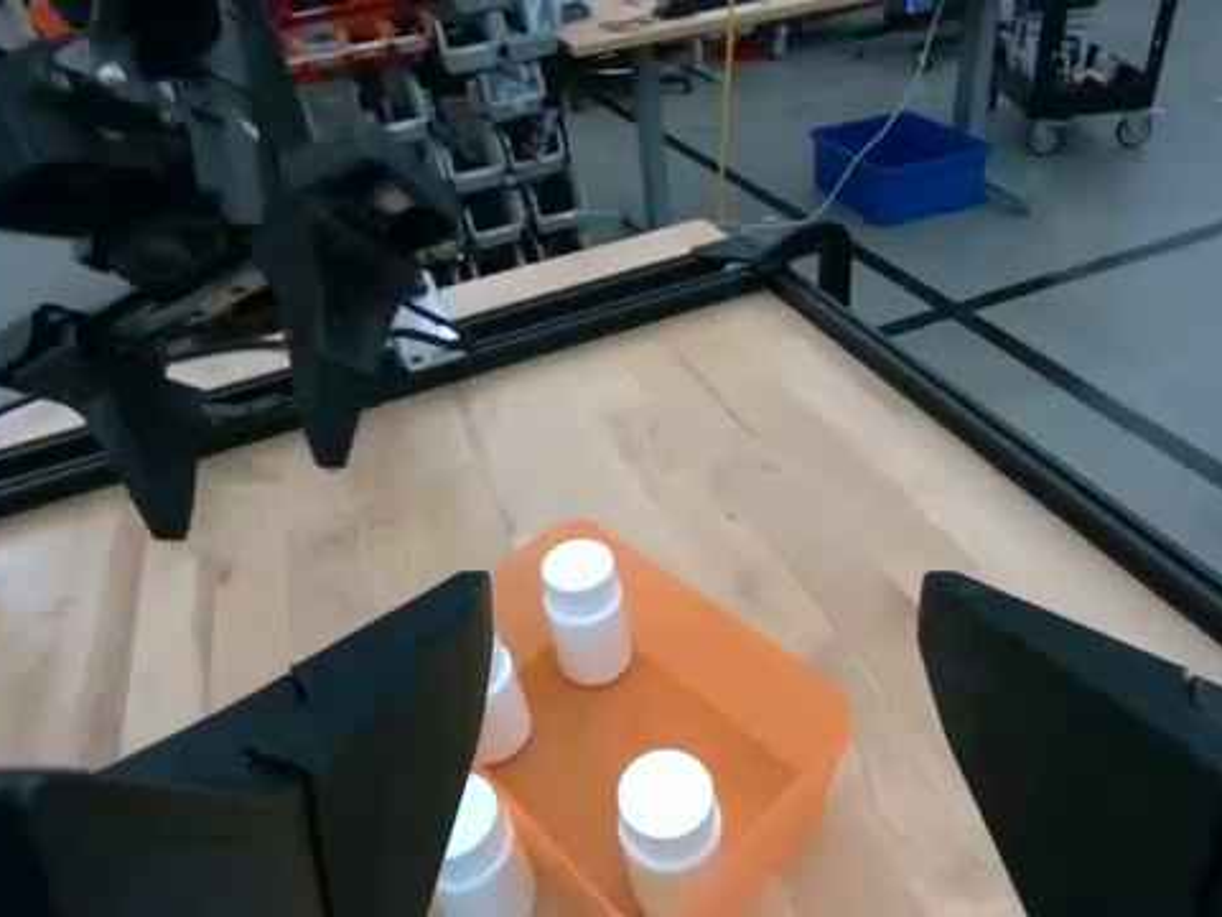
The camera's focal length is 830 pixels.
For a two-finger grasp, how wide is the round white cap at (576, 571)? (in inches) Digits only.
1.4
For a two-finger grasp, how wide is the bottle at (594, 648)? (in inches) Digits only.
1.4
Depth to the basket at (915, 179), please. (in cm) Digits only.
275.9
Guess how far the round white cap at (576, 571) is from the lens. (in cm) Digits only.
39.9
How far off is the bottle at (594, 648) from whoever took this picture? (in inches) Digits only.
16.3
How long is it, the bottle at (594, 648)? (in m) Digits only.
0.077
